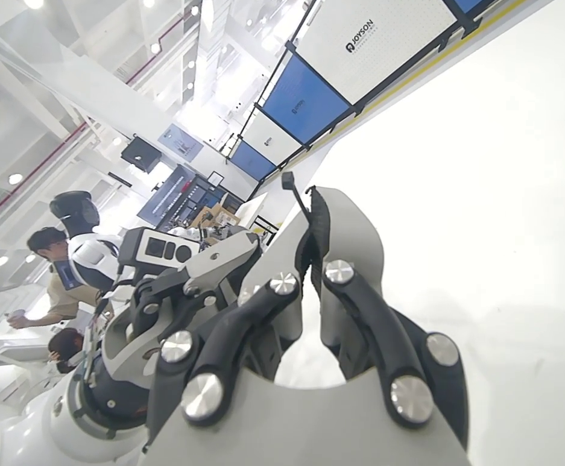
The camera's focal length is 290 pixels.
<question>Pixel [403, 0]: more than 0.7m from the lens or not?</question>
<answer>Yes</answer>
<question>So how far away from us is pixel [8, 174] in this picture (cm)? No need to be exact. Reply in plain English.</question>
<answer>Pixel [8, 174] lies at roughly 480cm from the camera.</answer>
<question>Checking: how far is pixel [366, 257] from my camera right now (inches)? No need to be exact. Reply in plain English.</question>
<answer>The camera sees pixel [366, 257] at a depth of 4in.</answer>
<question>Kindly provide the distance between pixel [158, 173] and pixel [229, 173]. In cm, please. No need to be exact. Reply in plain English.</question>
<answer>A straight line from pixel [158, 173] to pixel [229, 173] would be 122cm long.</answer>
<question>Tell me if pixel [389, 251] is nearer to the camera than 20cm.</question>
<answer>No</answer>
